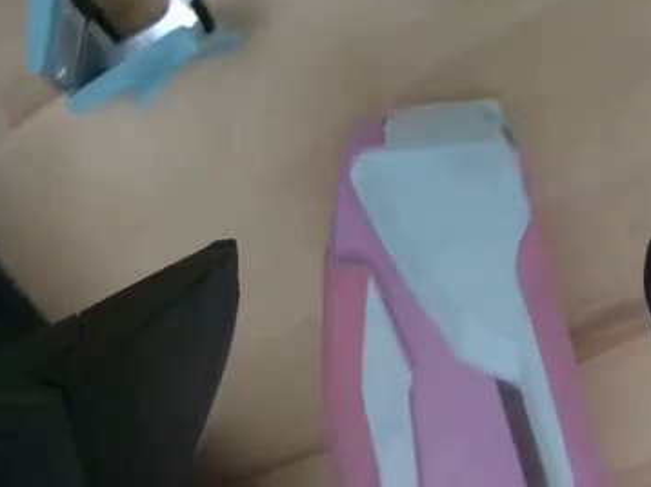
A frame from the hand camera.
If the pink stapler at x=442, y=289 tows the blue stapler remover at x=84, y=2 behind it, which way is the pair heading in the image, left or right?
right
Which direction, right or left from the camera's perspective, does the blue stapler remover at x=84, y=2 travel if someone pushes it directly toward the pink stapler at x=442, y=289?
right
